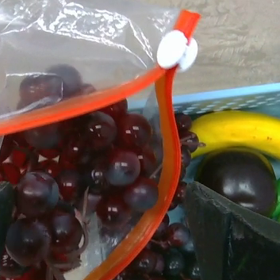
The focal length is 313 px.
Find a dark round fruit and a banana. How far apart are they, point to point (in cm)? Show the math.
Dark round fruit: pixel (239, 180), depth ≈ 23.0 cm
Banana: pixel (254, 132), depth ≈ 24.9 cm
Difference in the image plane ≈ 4.3 cm
Depth difference = 24.9 − 23.0 = 1.9 cm
Straight-line distance = √(difference in the image plane² + depth difference²) = √(4.3² + 1.9²) = 4.7 cm
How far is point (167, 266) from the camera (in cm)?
23.9
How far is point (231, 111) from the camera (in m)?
0.259
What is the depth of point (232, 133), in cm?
25.0
